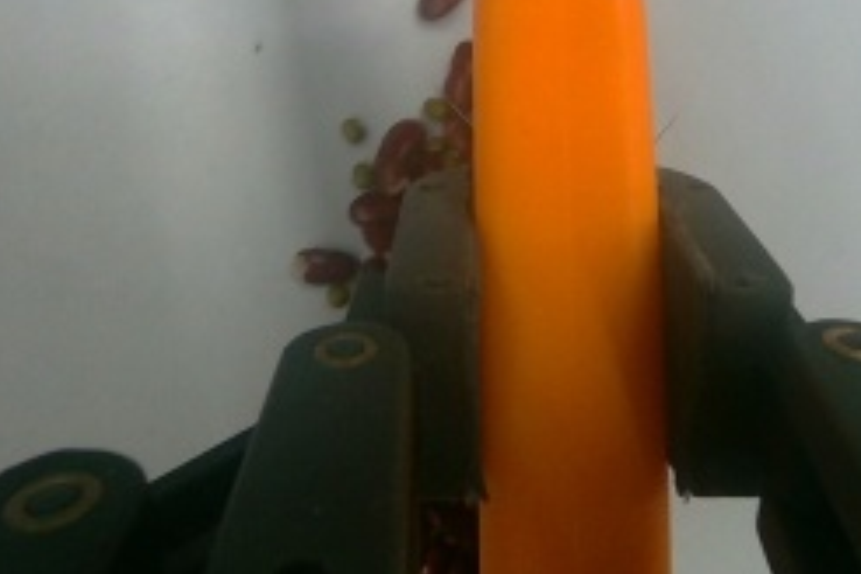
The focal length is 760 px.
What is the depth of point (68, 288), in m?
0.14
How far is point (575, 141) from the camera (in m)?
0.08
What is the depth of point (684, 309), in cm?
8.0
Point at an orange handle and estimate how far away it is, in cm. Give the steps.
Location: (575, 512)
Opposite edges: (481, 243), (655, 239)
Apparent span = √((655 - 481)² + (243 - 239)²) = 174 px
Physical span ≈ 2.0 cm
Distance = focal length · physical span / apparent span = 760 · 2.0 / 174 = 8.7 cm
